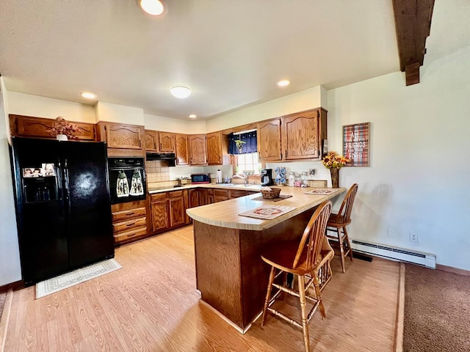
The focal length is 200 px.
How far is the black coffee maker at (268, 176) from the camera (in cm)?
364.3
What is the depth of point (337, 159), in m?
2.928
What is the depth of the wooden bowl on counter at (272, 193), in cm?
228.1
